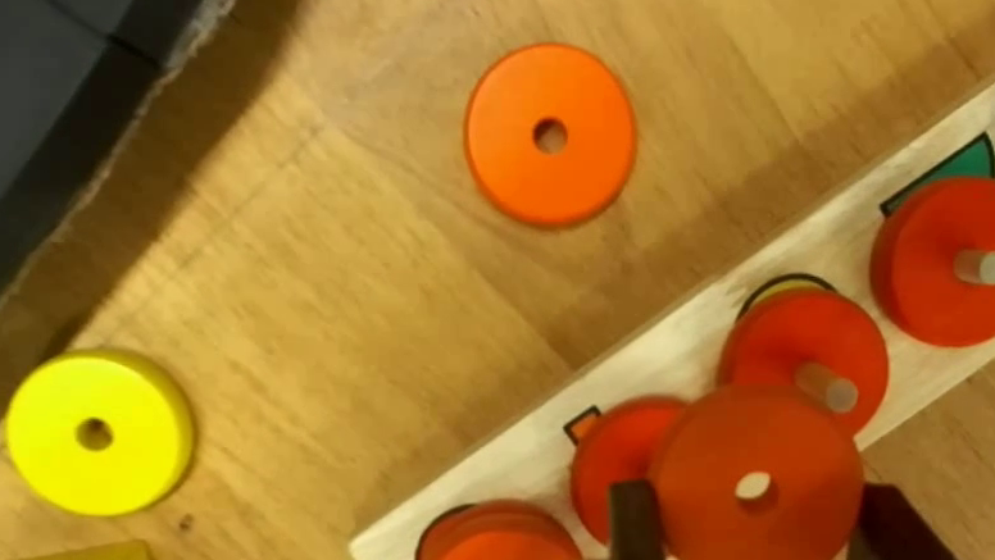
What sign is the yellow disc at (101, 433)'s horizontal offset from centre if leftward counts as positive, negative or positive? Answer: positive
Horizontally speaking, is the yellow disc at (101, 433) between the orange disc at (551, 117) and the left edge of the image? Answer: yes
